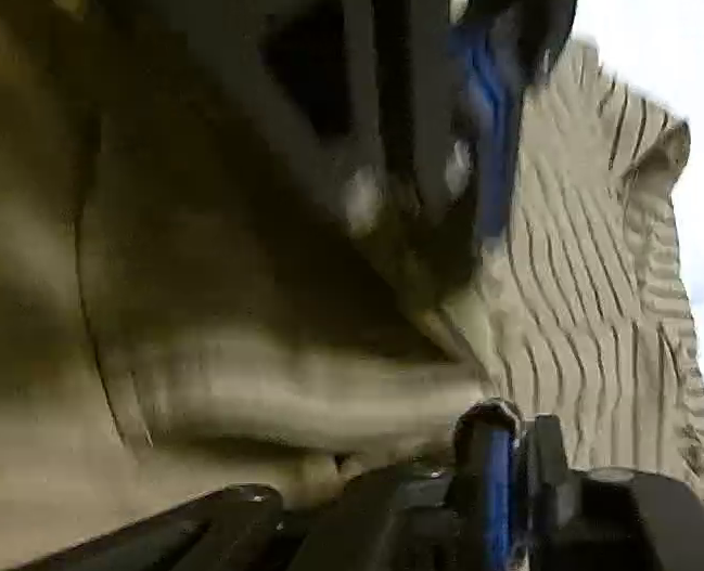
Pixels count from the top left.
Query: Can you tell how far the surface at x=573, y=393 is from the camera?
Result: about 27.1 cm
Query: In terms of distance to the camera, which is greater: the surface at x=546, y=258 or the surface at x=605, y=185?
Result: the surface at x=605, y=185
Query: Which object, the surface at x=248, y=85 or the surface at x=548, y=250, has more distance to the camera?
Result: the surface at x=548, y=250
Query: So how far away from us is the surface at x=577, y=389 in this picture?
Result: about 27.4 cm
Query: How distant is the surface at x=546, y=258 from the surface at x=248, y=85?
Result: about 21.4 cm
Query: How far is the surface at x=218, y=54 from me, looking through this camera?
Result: about 9.0 cm
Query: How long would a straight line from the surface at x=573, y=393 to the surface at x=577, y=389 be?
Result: about 0.4 cm
